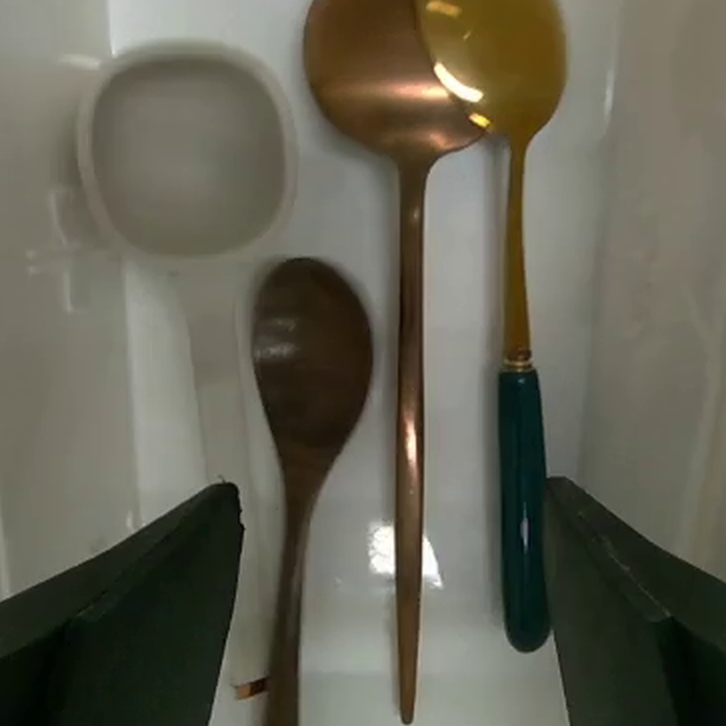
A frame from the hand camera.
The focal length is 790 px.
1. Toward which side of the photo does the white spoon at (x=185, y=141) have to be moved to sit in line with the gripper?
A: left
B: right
B
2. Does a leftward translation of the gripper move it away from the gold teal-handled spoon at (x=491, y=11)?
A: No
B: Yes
B
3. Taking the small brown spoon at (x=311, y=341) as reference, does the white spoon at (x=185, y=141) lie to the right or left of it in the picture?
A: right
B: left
B
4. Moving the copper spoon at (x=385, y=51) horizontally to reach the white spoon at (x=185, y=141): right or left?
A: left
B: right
A
